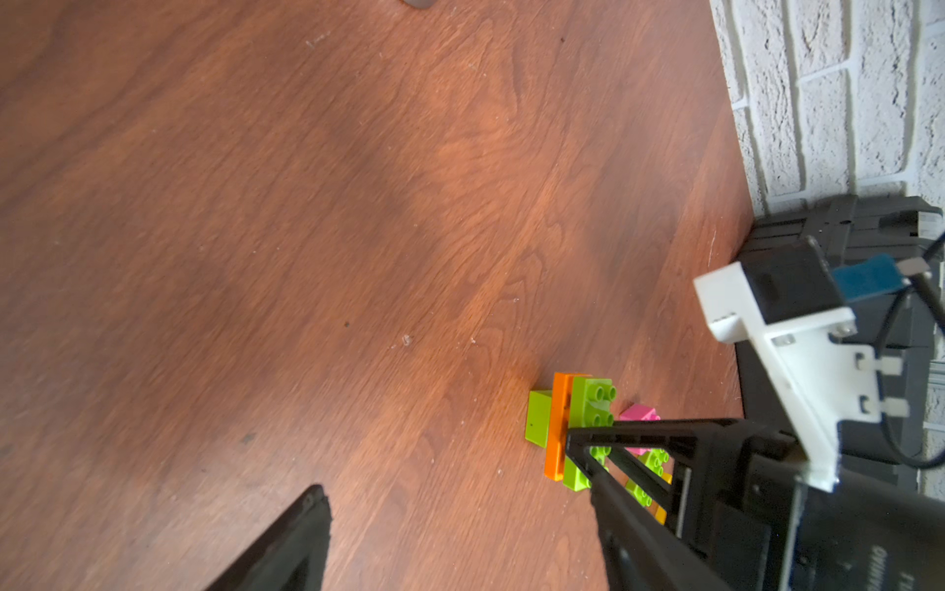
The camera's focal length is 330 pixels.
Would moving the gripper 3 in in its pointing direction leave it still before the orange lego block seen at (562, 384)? yep
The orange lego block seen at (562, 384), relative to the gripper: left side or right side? Pretty sure it's right.
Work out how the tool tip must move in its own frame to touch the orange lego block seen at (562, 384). You'd move 2.5 in to the right, 2.1 in down and 4.3 in forward.
